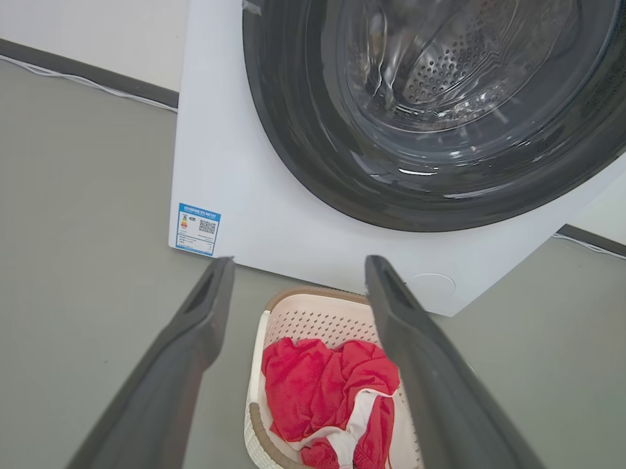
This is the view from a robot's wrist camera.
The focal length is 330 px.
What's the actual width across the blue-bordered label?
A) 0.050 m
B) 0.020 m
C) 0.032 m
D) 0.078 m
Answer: D
